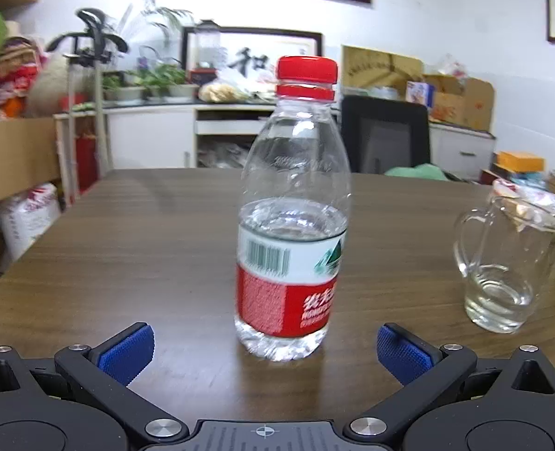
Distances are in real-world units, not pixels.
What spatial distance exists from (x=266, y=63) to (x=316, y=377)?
201.2 centimetres

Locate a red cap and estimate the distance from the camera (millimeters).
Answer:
(307, 69), 149 millimeters

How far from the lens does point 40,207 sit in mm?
1278

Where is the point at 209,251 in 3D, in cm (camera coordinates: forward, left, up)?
(33.2, 6.5, -2.5)

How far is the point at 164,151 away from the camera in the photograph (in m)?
1.492

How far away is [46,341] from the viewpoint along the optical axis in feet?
0.627

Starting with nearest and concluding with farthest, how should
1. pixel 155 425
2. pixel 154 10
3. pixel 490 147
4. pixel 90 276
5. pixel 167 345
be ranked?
pixel 155 425 < pixel 167 345 < pixel 90 276 < pixel 154 10 < pixel 490 147

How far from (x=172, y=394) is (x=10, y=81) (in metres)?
2.094

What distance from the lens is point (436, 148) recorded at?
5.522ft

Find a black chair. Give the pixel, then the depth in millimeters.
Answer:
(385,133), 1410 millimeters

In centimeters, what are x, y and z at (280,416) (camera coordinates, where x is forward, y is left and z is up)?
(16.6, -0.2, -10.2)

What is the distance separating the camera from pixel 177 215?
0.411m

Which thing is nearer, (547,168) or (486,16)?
(547,168)

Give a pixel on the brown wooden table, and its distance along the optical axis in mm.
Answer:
(148, 254), 316 mm

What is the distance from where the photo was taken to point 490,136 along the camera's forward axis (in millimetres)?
1671

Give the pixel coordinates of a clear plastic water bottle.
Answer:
(290, 226)

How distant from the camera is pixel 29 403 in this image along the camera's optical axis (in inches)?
2.13

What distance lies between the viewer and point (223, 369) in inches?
7.68

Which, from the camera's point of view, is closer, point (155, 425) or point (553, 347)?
point (155, 425)

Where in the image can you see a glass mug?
(503, 263)

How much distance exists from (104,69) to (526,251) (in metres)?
2.018

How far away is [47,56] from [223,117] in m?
1.209
